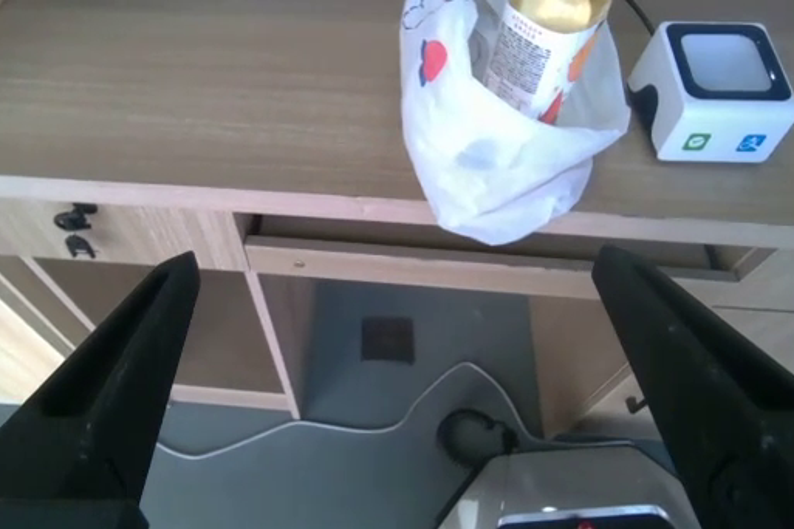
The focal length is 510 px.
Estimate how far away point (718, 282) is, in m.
0.503
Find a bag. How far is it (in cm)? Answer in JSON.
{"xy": [503, 164], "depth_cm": 34.1}
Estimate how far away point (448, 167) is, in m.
0.348
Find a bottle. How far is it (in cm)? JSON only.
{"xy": [548, 33], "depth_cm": 34.4}
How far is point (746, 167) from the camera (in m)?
0.445
